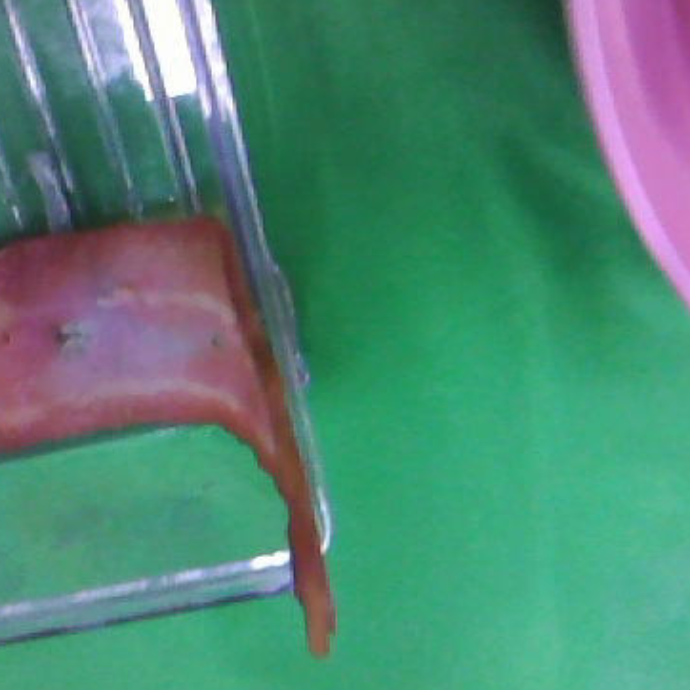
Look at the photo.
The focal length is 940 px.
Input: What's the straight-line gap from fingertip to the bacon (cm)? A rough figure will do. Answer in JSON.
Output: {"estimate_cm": 8}
